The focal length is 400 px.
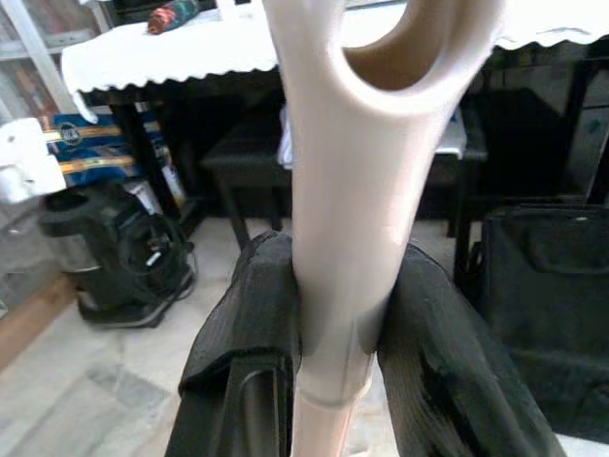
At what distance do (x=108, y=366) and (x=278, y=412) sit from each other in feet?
3.820

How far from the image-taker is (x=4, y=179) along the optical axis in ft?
3.350

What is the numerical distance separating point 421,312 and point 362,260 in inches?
0.51

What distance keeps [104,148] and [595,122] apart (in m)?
1.321

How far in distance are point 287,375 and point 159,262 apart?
110.6 centimetres

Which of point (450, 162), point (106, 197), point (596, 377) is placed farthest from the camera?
point (106, 197)

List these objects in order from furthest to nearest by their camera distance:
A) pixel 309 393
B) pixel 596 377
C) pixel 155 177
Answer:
1. pixel 155 177
2. pixel 596 377
3. pixel 309 393

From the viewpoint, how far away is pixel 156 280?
1.086 m

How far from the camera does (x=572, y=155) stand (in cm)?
105.6

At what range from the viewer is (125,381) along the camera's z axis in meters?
1.003

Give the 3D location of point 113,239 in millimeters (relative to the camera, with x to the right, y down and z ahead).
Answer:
(-480, 28, 989)

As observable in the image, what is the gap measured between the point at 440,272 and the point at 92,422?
3.596ft

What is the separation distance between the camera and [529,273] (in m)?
0.821

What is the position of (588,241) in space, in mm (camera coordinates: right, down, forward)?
(628, 29, 866)

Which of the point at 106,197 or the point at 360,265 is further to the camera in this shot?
the point at 106,197

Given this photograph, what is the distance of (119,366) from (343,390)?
1115 mm

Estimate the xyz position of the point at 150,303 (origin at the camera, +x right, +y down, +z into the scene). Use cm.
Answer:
(-42.3, 20.7, 108.3)

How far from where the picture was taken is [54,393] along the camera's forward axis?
100.9 cm

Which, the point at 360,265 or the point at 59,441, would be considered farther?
the point at 59,441

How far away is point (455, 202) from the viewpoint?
0.923 metres

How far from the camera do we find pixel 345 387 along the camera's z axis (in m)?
0.098

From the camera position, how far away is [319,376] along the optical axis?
9.5 centimetres

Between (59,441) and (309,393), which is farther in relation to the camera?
(59,441)
